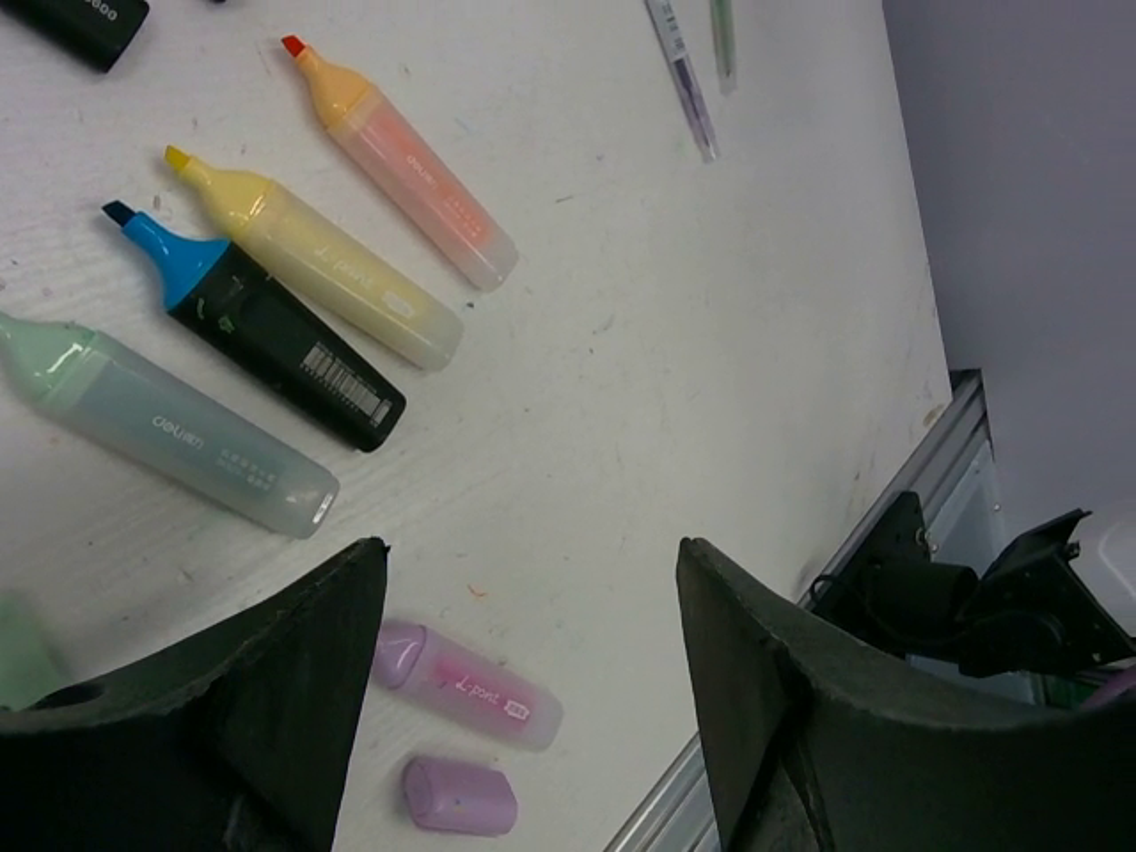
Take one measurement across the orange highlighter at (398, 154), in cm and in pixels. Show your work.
True span: about 2.2 cm
Edge pixels: (372, 179), (418, 137)
Span in the image = sqrt((418 - 372)^2 + (179 - 137)^2) = 62 px
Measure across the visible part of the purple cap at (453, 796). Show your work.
True span: about 4.3 cm
Edge pixels: (403, 790), (517, 804)
Span in the image = sqrt((517 - 403)^2 + (804 - 790)^2) = 115 px
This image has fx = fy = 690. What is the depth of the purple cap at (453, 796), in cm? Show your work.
Depth = focal length * true span / span in the image = 690 * 4.3 / 115 = 25.8 cm
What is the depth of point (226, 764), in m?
0.07
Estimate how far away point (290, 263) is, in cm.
20.7
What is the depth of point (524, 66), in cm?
28.4
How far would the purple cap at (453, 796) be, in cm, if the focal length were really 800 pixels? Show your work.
Depth = focal length * true span / span in the image = 800 * 4.3 / 115 = 29.9 cm
